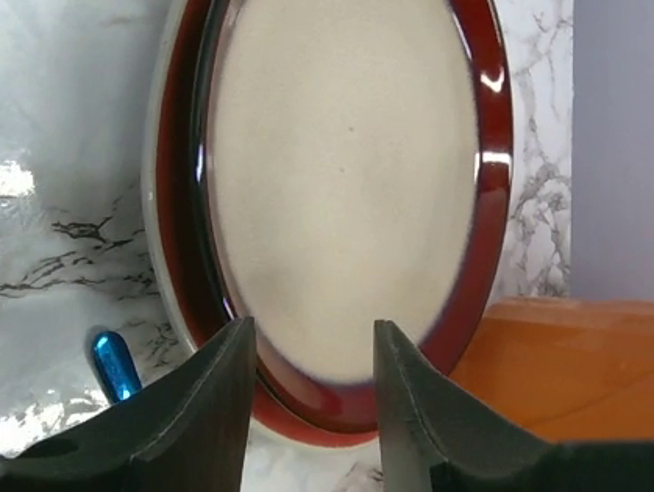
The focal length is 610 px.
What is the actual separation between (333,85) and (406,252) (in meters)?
0.08

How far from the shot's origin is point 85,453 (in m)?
0.07

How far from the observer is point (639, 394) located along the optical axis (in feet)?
0.81

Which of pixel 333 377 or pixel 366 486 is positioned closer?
pixel 333 377

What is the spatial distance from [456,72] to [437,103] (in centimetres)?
2.2

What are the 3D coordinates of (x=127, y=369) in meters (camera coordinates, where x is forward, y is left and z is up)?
(0.187, 0.061, -0.038)

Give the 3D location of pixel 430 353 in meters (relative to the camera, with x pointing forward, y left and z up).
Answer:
(0.276, -0.047, -0.049)

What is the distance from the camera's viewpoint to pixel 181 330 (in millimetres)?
172

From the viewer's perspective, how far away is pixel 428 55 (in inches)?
10.27

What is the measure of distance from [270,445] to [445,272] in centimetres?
11.4

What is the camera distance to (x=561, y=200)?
486mm

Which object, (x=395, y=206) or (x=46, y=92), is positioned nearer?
(x=46, y=92)

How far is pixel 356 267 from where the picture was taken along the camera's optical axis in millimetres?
236

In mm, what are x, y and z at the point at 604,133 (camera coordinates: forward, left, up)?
(521, -240, 97)

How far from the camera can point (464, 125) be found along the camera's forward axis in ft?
0.96

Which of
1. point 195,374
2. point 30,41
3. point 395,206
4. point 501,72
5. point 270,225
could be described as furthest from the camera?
point 501,72

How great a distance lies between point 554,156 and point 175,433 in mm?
443

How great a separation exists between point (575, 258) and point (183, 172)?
469mm

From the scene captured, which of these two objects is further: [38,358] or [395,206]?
[395,206]

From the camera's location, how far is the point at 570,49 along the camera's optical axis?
0.48m

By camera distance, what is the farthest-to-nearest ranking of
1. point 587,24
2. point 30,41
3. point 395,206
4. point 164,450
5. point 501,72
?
point 587,24 > point 501,72 > point 395,206 > point 30,41 > point 164,450

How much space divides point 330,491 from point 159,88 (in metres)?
0.20

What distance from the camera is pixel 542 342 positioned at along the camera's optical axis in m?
0.29
